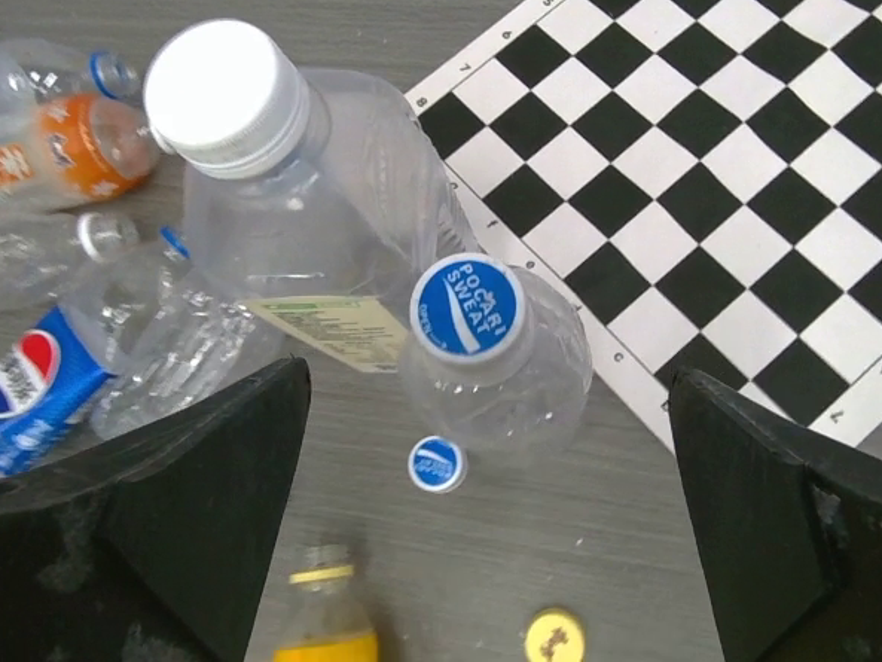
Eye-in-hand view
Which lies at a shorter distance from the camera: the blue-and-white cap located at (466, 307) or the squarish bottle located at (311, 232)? blue-and-white cap
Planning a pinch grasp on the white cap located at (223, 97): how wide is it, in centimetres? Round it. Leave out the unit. 4
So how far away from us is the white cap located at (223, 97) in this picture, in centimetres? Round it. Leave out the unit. 17
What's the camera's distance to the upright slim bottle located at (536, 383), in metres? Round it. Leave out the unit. 0.19
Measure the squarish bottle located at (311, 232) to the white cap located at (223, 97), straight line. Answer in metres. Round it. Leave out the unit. 0.05
